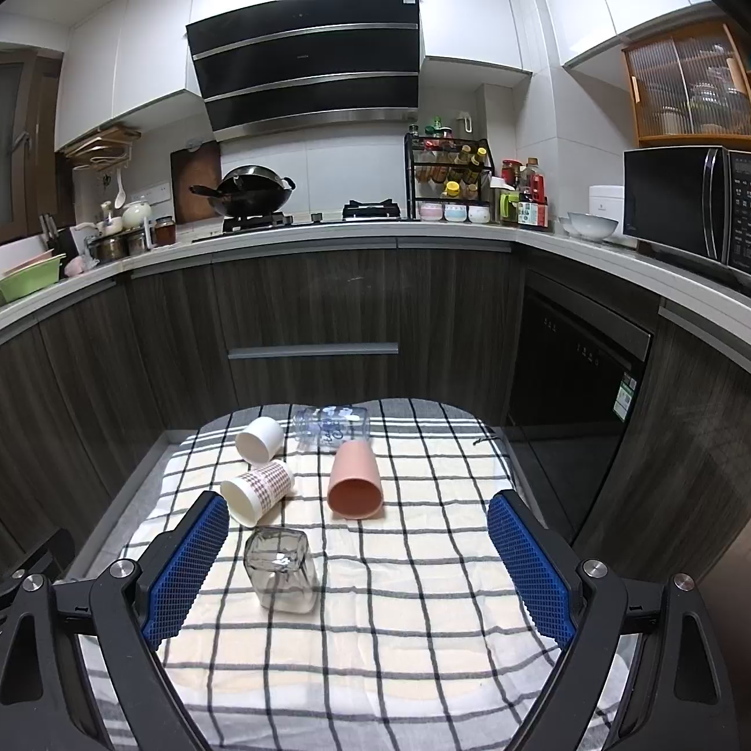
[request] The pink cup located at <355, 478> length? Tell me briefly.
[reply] Around 11.4 centimeters, longest side.
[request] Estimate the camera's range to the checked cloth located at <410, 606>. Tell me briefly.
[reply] Its depth is about 34.5 centimeters.
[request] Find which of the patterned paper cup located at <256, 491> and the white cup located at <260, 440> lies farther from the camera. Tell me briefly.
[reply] The white cup is the more distant one.
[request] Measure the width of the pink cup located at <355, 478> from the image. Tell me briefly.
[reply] Approximately 6.7 centimeters.
